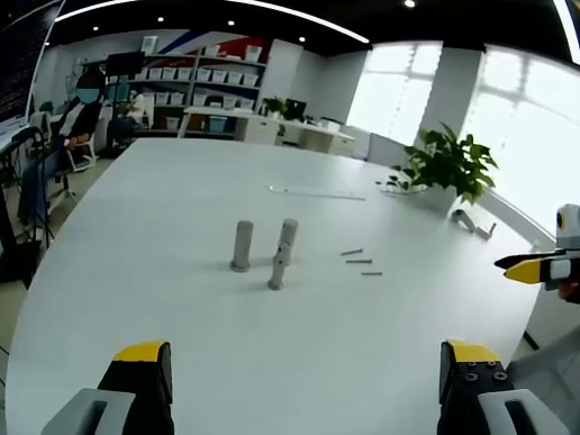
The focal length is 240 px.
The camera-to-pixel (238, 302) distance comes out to 10 in.
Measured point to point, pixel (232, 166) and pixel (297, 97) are 217 in apart.
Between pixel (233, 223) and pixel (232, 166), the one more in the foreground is pixel (233, 223).
